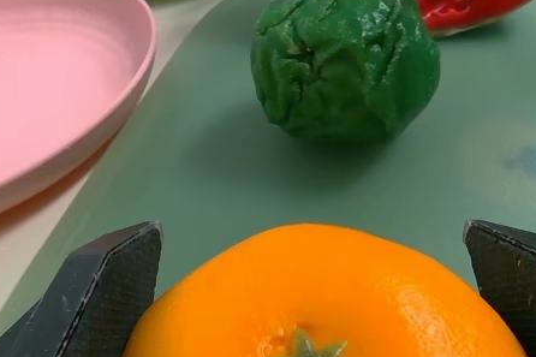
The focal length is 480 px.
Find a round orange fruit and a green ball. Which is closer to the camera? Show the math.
Round orange fruit: pixel (322, 355), depth ≈ 6.6 cm
Green ball: pixel (344, 58), depth ≈ 13.6 cm
Depths: 6.6 < 13.6
Answer: round orange fruit
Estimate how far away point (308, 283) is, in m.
0.07
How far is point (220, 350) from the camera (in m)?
0.07
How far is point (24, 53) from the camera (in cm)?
25.4
